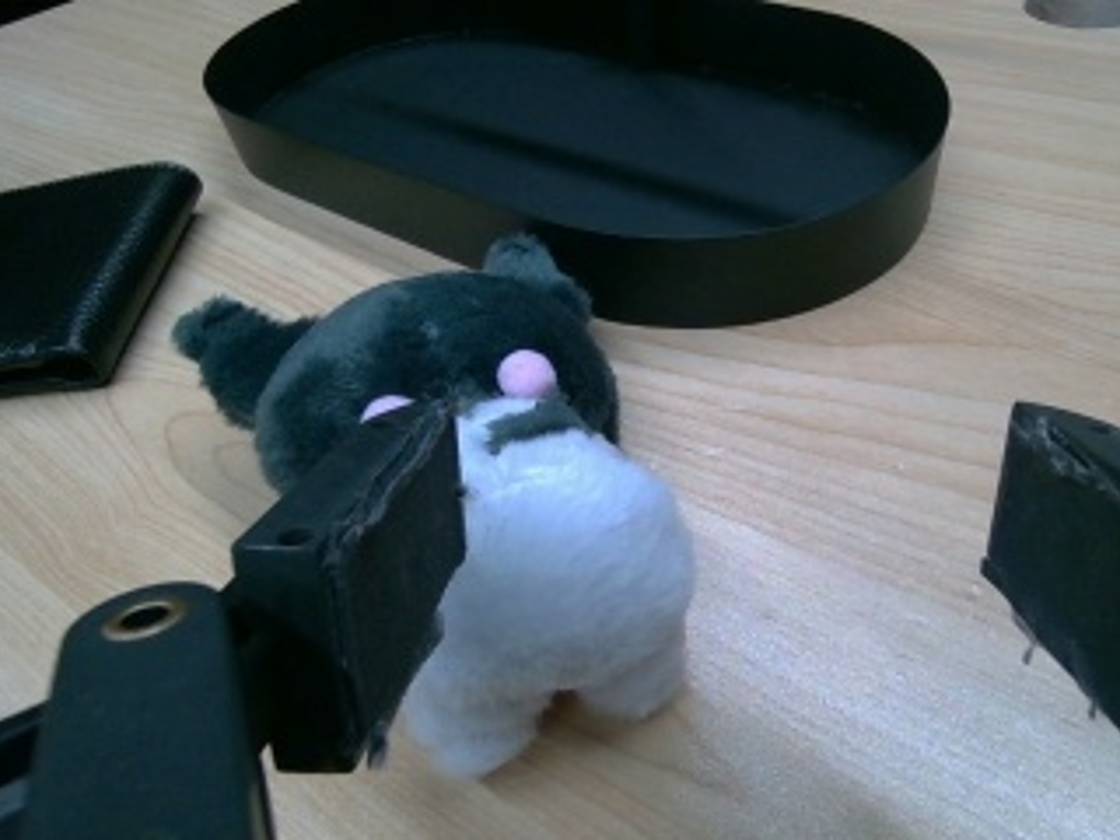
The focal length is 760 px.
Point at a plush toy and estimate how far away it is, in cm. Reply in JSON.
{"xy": [421, 337], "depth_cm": 14.1}
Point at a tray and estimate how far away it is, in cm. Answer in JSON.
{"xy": [698, 134], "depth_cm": 28.2}
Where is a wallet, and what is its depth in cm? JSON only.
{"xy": [50, 253], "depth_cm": 23.3}
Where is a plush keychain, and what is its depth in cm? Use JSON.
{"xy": [565, 603], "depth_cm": 11.0}
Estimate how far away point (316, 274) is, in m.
0.24
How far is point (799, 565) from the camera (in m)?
0.16
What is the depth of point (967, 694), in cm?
13.8
